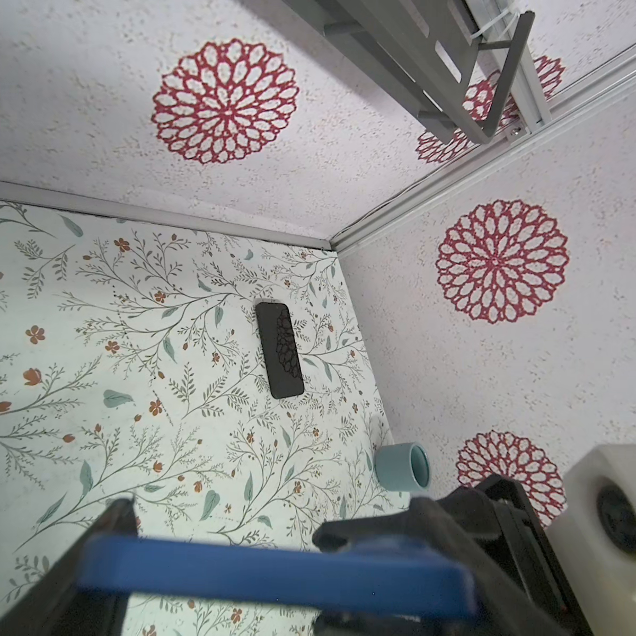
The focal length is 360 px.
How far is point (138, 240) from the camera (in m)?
0.46
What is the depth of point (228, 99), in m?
0.40
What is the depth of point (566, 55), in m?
0.47
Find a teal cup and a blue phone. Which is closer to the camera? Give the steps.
Teal cup: at (404, 467), depth ~ 61.0 cm
Blue phone: at (266, 573), depth ~ 5.4 cm
Depths: 5.4 < 61.0
Answer: blue phone
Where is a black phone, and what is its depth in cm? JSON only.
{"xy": [281, 350], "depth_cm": 56.3}
